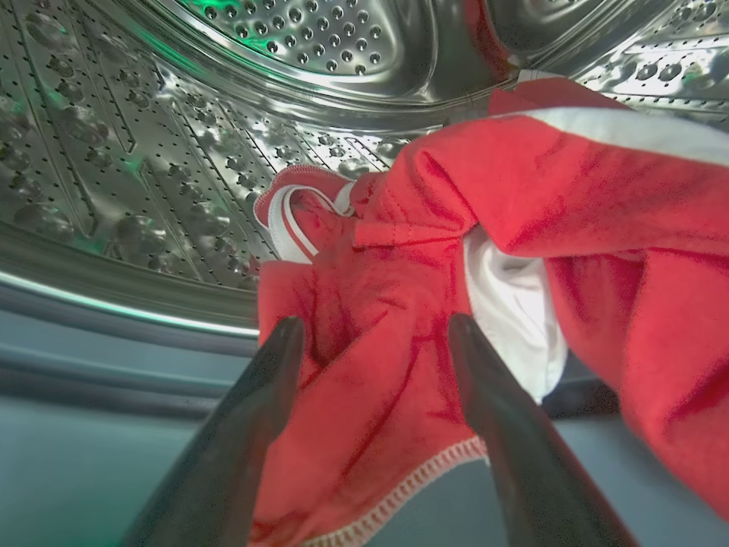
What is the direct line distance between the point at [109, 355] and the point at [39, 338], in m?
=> ~0.021 m.
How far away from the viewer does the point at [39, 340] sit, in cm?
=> ~11.5 cm.
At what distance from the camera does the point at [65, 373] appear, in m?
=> ~0.115 m.
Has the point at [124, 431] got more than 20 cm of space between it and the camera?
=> No.
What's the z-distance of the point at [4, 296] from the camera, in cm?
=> ~11.5 cm.
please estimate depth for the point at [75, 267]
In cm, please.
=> ~13.4 cm.
